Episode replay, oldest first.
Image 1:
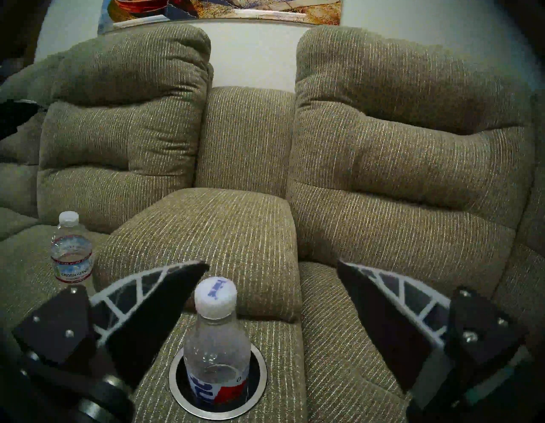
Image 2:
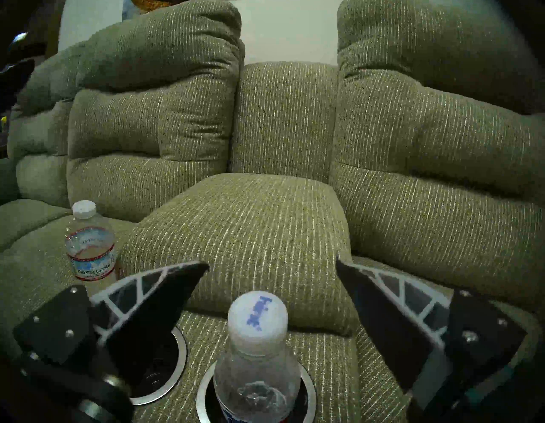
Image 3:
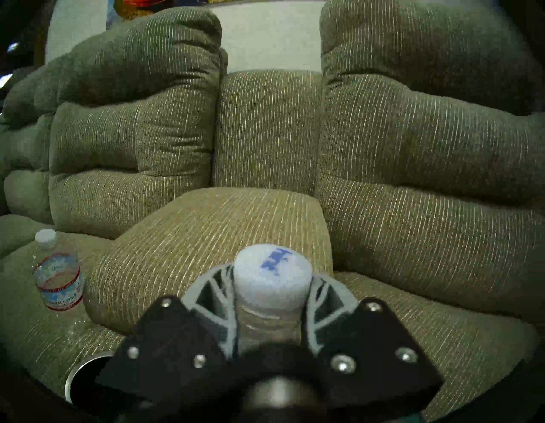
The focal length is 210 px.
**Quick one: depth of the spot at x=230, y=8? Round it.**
69 cm

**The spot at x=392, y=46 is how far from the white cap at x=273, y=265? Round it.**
50 cm

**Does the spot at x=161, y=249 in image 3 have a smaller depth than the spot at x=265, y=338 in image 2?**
nope

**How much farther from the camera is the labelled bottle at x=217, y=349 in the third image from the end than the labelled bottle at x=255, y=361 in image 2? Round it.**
6 cm

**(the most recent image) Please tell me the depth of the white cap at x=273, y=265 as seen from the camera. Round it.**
9 cm

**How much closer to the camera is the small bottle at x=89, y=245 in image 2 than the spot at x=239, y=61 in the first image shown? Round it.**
62 cm

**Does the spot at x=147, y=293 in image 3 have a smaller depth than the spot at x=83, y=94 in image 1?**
yep

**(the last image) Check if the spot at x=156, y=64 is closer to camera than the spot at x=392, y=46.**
nope

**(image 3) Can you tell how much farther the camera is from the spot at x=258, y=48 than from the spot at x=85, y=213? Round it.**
22 cm

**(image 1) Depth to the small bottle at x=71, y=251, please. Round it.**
23 cm

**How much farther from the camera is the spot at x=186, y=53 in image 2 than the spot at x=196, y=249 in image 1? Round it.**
18 cm

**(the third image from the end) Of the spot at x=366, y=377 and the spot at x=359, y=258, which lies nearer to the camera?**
the spot at x=366, y=377

